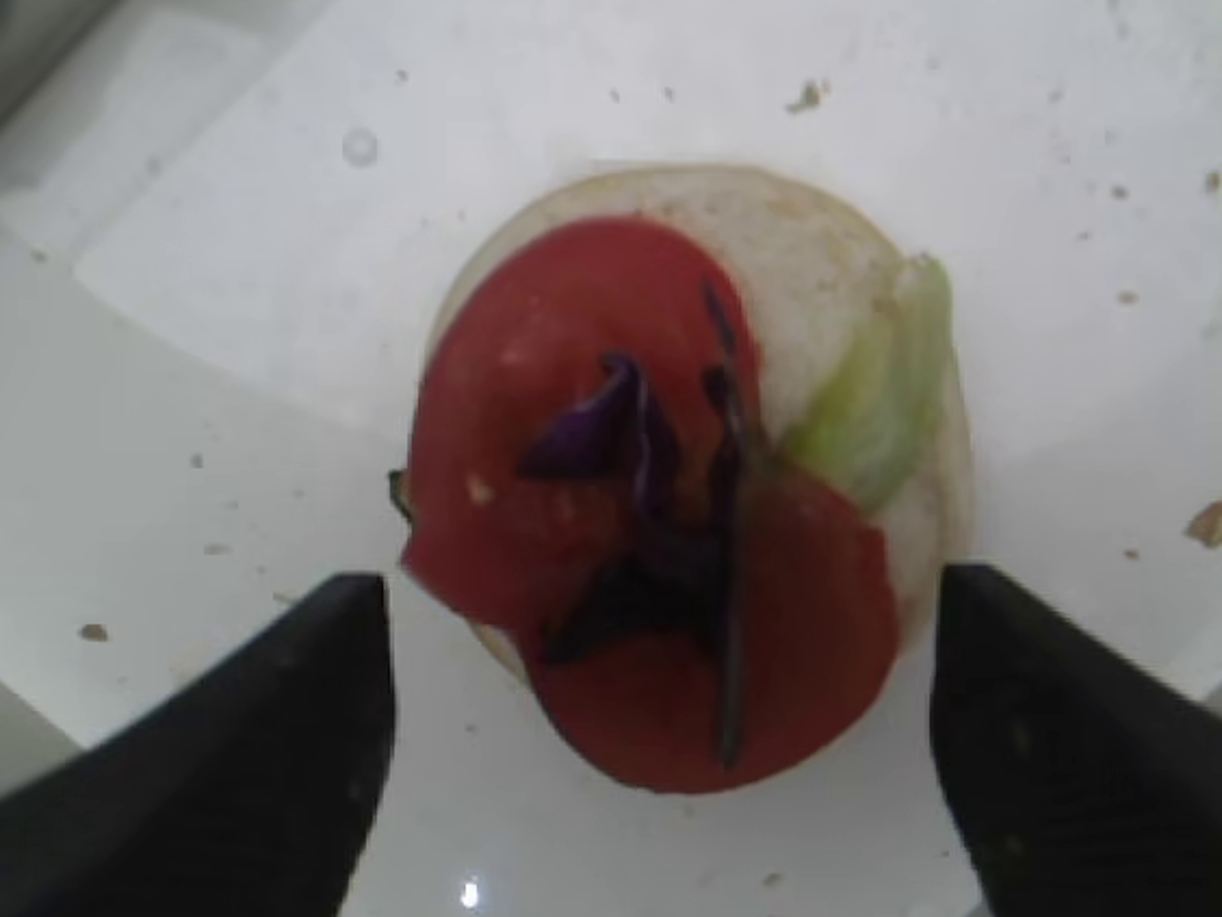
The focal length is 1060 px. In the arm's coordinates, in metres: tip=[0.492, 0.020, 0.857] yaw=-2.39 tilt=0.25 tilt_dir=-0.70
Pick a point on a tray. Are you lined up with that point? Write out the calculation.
Tray: pixel (1086, 191)
Where the gripper would land: (668, 563)
Error right in the image ≈ 0.067 m
Error up in the image ≈ 0.055 m
Image right, in the arm's axes = (cos(yaw), sin(yaw)) = (cos(-2.39), sin(-2.39)) = (-0.731, -0.683)
Image up, in the arm's axes = (-sin(yaw), cos(yaw)) = (0.683, -0.731)
Move = error right × image right + error up × image up = 0.067 × (-0.731, -0.683) + 0.055 × (0.683, -0.731) = (-0.011, -0.086) m
Goal = tip + move = (0.492, 0.020) + (-0.011, -0.086) = (0.481, -0.066) m
Length of the move = √((-0.011)² + (-0.086)²) = 0.087 m
Lined up (within 0.02 m)? 0.087 ≥ 0.02, so no
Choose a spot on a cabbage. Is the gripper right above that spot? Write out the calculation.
Cabbage: pixel (648, 527)
Where the gripper would land: (668, 563)
Error right in the image ≈ -0.003 m
Error up in the image ≈ 0.006 m
Image right, in the arm's axes = (cos(yaw), sin(yaw)) = (cos(-2.39), sin(-2.39)) = (-0.731, -0.683)
Image up, in the arm's axes = (-sin(yaw), cos(yaw)) = (0.683, -0.731)
Move = error right × image right + error up × image up = -0.003 × (-0.731, -0.683) + 0.006 × (0.683, -0.731) = (0.006, -0.002) m
Goal = tip + move = (0.492, 0.020) + (0.006, -0.002) = (0.498, 0.018) m
Length of the move = √(0.006² + (-0.002)²) = 0.006 m
Lined up (within 0.02 m)? 0.006 < 0.02, so yes
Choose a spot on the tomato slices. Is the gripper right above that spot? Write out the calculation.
Tomato slices: pixel (638, 707)
Where the gripper would land: (668, 563)
Error right in the image ≈ -0.005 m
Error up in the image ≈ -0.023 m
Image right, in the arm's axes = (cos(yaw), sin(yaw)) = (cos(-2.39), sin(-2.39)) = (-0.731, -0.683)
Image up, in the arm's axes = (-sin(yaw), cos(yaw)) = (0.683, -0.731)
Move = error right × image right + error up × image up = -0.005 × (-0.731, -0.683) + (-0.023) × (0.683, -0.731) = (-0.012, 0.020) m
Goal = tip + move = (0.492, 0.020) + (-0.012, 0.020) = (0.480, 0.040) m
Length of the move = √((-0.012)² + 0.020²) = 0.023 m
Lined up (within 0.02 m)? 0.023 ≥ 0.02, so no
